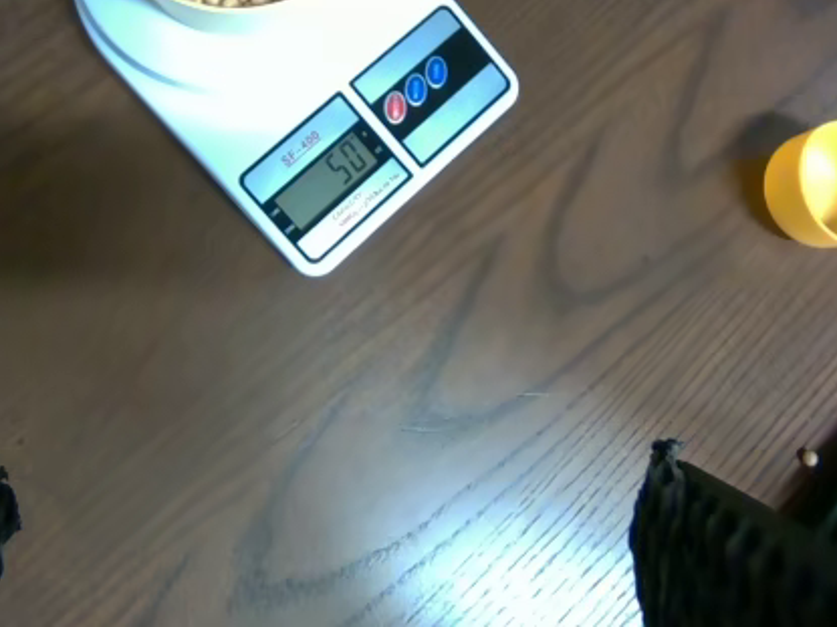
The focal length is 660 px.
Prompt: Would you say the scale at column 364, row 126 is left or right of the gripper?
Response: Right for the scale at column 364, row 126.

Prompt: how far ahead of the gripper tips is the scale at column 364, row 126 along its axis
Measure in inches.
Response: Roughly 9.9 inches ahead of the tips.

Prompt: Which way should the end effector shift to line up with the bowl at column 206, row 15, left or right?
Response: Pretty sure it's left.

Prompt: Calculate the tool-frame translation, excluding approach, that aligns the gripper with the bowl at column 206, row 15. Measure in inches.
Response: Move 1.9 inches to the left and 1.8 inches up.

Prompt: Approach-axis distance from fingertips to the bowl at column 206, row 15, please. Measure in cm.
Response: The bowl at column 206, row 15: 21.3 centimetres.

